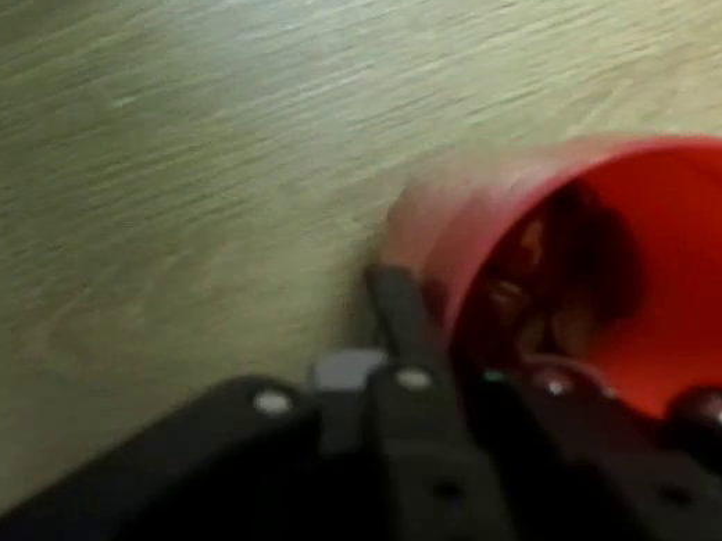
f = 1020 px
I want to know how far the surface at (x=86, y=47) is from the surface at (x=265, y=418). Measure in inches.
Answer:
7.8
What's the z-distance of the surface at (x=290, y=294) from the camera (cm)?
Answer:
30.8
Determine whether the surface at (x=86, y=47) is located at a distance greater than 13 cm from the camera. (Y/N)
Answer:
Y.
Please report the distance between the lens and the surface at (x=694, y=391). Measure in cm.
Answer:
13.3
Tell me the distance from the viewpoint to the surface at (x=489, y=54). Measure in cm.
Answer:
30.7
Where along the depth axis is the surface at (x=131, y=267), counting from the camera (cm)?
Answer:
29.7
